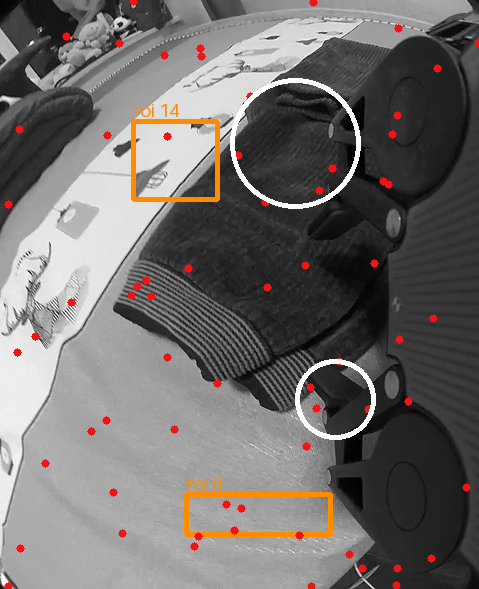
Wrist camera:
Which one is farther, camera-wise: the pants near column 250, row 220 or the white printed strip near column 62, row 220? The white printed strip
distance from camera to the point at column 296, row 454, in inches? Around 6.6 inches
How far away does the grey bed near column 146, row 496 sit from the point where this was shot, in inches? Around 7.0 inches
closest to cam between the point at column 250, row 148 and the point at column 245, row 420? The point at column 245, row 420
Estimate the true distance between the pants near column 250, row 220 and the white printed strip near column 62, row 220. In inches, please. Around 14.8 inches
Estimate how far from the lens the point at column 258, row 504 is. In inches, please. Around 6.2 inches
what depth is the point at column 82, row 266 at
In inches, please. Around 12.2 inches
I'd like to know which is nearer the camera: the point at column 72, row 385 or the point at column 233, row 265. The point at column 233, row 265
